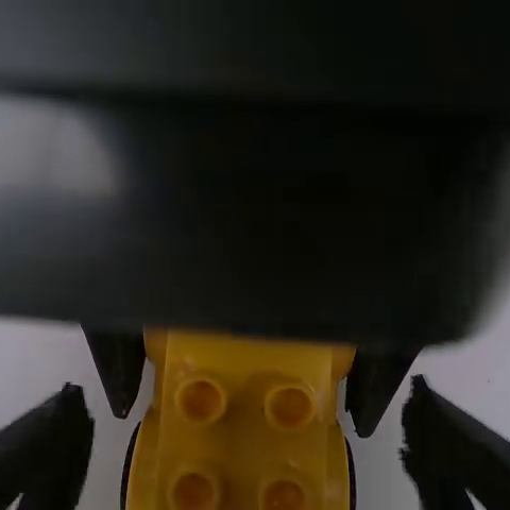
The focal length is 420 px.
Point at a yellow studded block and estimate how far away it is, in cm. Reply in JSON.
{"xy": [239, 432], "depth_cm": 8.7}
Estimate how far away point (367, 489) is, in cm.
13.1
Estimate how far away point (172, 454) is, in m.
0.087
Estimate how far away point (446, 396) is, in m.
0.134
